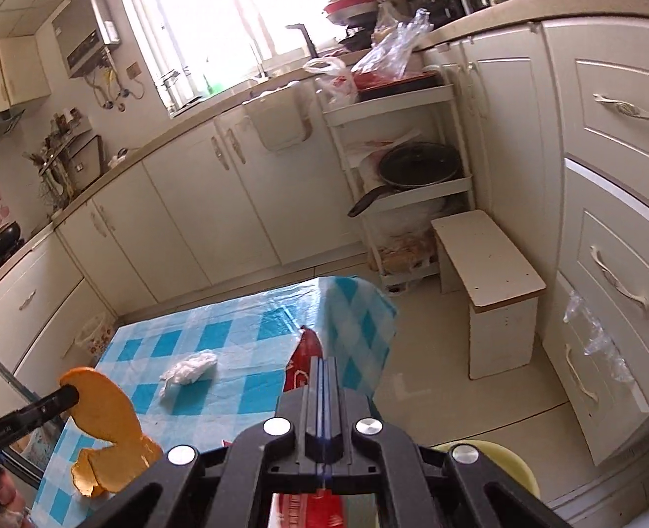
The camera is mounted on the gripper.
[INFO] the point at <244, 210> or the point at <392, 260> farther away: the point at <244, 210>
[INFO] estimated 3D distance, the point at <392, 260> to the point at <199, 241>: 0.803 m
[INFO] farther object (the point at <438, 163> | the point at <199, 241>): the point at <199, 241>
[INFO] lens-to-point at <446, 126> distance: 0.858 m
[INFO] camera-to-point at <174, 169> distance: 1.052 m
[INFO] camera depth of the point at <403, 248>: 0.949 m
